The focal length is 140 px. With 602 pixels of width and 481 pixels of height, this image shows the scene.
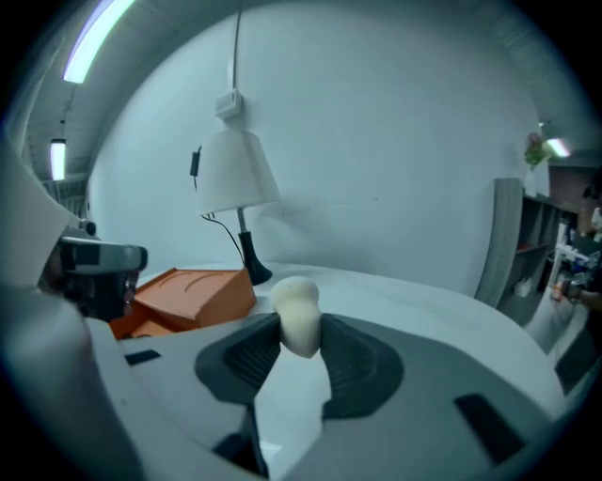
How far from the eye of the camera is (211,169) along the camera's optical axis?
0.785ft

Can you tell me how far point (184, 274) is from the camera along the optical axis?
0.283 m

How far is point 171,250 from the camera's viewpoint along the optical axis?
589mm

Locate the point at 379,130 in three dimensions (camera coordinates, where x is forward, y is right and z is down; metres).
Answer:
(0.331, 0.231, -0.336)

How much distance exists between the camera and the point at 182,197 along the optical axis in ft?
1.630

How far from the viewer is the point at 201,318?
145 millimetres

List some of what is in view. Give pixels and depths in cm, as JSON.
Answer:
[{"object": "sponge", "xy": [298, 315], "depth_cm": 10.1}, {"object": "box", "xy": [192, 291], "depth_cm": 21.0}]

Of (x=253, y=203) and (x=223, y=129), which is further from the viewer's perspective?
(x=223, y=129)

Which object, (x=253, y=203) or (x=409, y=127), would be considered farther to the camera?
(x=409, y=127)

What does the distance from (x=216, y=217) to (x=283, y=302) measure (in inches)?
20.31

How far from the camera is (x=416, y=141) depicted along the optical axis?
1.041ft

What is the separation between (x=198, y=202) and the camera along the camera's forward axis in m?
0.257

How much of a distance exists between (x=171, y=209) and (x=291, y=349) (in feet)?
2.558

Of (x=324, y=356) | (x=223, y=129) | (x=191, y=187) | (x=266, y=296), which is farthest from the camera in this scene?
(x=191, y=187)

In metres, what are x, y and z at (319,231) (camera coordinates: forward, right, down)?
(0.447, 0.053, -0.032)

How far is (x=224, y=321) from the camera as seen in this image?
7.22 inches

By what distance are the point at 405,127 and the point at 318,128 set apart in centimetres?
27.7

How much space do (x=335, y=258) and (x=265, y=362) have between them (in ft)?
1.336
